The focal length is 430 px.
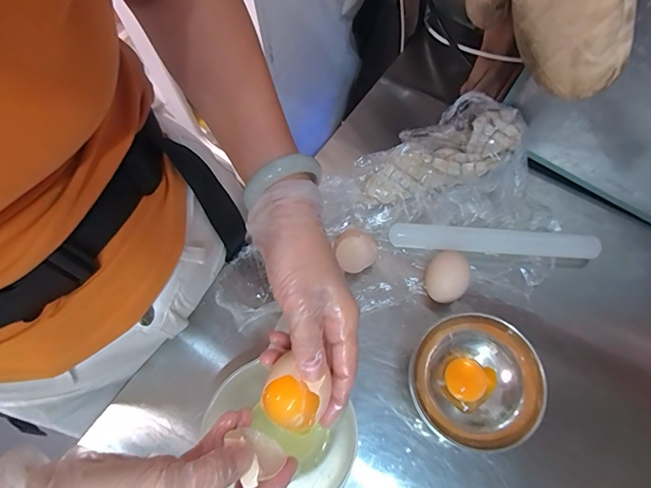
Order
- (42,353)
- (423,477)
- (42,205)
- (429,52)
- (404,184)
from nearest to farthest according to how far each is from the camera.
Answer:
(42,205) → (42,353) → (423,477) → (404,184) → (429,52)

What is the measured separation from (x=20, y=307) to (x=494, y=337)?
14.52 inches

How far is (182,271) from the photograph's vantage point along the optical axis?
0.366 metres

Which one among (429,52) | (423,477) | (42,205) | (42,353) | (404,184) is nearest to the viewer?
(42,205)

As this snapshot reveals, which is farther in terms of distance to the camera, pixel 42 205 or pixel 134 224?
pixel 134 224

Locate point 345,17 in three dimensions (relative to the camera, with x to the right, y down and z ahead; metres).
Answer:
(0.030, -0.335, 0.640)

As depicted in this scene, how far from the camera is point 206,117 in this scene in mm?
327

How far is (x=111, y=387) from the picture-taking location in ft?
1.450

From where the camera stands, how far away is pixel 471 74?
0.514 m

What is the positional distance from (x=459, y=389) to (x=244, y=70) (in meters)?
0.334

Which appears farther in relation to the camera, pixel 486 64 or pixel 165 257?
pixel 486 64

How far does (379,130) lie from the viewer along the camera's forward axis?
825mm

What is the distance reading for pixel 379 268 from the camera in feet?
1.531

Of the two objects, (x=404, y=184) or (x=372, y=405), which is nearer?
(x=372, y=405)

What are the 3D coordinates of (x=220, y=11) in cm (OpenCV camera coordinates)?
(-7.4, -16.4, 30.8)

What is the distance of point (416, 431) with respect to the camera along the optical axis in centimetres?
41.4

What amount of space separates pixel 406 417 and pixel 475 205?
0.782 ft

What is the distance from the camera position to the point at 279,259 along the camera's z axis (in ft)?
0.905

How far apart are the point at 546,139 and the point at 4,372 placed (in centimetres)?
53.4

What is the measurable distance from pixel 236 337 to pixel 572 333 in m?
0.641

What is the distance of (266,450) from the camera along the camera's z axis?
0.942 feet

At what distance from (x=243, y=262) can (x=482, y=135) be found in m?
0.293

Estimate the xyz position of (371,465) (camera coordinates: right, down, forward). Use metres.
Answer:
(0.044, 0.207, 0.403)
